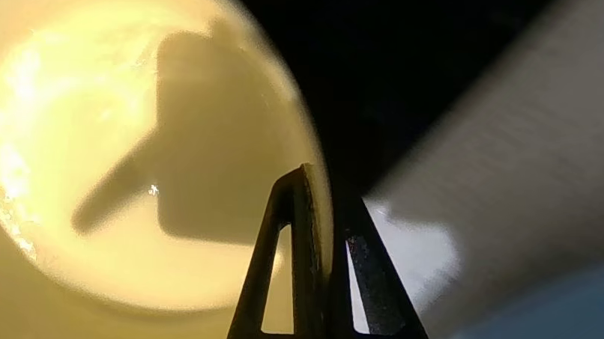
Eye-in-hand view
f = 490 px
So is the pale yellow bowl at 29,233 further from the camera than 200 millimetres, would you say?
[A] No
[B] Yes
A
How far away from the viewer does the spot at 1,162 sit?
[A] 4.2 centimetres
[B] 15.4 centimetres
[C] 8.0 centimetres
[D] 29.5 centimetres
B
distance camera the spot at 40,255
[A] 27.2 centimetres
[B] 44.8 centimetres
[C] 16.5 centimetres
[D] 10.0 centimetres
C
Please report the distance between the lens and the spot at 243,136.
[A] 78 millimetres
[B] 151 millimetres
B
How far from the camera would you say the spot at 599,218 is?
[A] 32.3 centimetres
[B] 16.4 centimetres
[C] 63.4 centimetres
B
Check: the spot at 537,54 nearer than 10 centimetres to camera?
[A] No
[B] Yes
A
